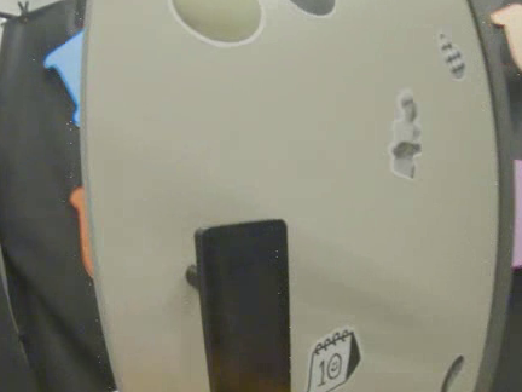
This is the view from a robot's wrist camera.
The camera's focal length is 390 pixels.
The actual distance between the spot at pixel 5,200 and the spot at pixel 67,107 is close to thirty-two centimetres.
In this image, the depth of the spot at pixel 519,143 is roughly eighty centimetres.
The estimated depth of the spot at pixel 68,83 from the camera is ninety centimetres.
In the real scene, the spot at pixel 12,172 and the spot at pixel 68,83 are separated by thirty centimetres, point to point.
The segment joining the spot at pixel 12,227 and the spot at pixel 519,143 has a length of one hundred twenty-nine centimetres.
